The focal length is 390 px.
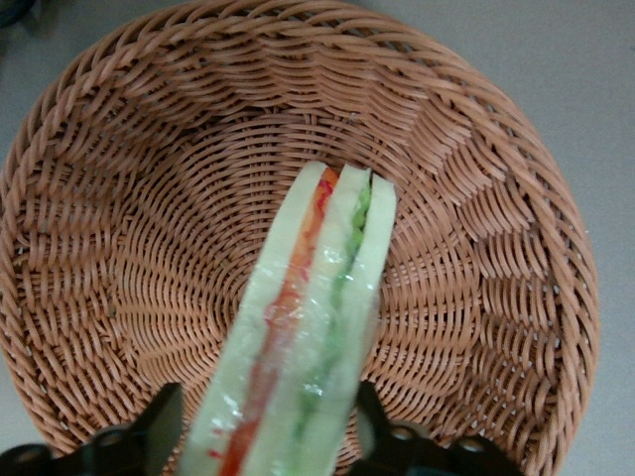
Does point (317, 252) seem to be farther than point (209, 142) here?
No

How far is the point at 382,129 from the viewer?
7.29 inches

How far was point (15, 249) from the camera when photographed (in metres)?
0.20

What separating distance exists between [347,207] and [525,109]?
10.3 cm

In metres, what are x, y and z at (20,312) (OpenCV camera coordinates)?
(-0.163, 0.038, 0.207)

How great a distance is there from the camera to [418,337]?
0.679ft

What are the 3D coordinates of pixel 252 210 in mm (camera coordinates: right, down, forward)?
(-37, -17, 210)

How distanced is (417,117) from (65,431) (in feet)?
0.83

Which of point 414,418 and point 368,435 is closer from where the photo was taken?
point 368,435

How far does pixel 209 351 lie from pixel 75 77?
6.19 inches

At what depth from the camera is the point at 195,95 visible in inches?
7.36

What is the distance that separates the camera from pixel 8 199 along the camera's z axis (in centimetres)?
18.4

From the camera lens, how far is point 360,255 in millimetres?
162

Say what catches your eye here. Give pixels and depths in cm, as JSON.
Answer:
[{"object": "sandwich", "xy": [317, 298], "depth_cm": 15.1}]

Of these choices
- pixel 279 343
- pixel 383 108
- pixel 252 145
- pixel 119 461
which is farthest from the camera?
pixel 252 145

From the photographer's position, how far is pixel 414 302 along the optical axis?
20.4 cm

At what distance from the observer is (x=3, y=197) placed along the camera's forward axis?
0.19 metres

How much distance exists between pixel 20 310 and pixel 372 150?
8.13 inches
